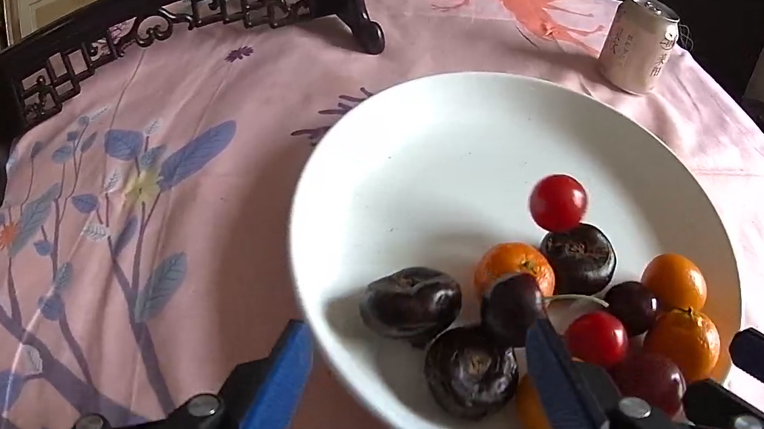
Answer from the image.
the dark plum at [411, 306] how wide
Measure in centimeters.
My estimate is 3.8 cm.
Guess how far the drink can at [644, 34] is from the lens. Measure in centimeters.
Somewhere near 30.9 cm.
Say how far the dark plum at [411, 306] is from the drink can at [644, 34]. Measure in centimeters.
Somewhere around 32.4 cm.
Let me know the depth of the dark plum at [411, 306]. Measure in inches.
Close to 6.3 in.
